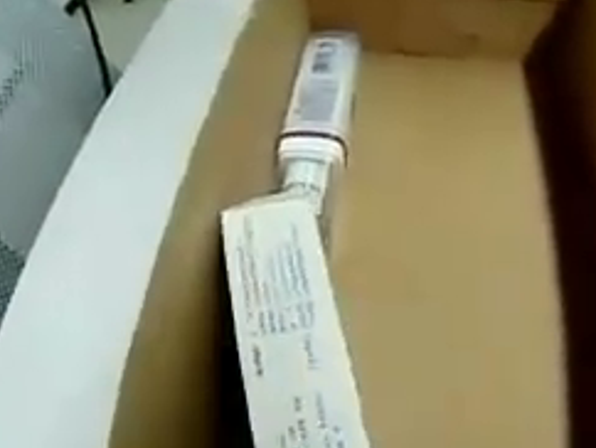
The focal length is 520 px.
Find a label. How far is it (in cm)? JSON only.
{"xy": [304, 402], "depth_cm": 12.3}
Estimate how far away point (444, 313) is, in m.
0.20
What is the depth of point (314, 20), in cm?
26.0
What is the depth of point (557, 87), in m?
0.25
